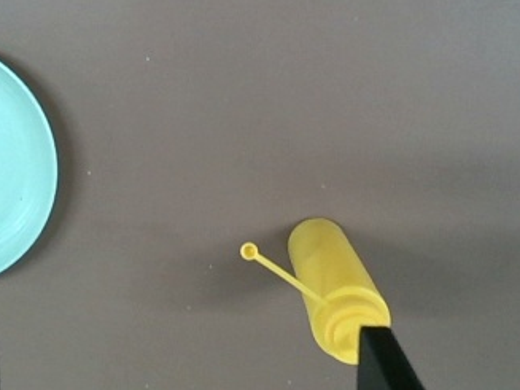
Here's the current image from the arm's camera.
how far left or right do the fingers have to go to be in line with the yellow squeeze bottle
In centimetres, please. Roughly is fine.
right by 8 cm
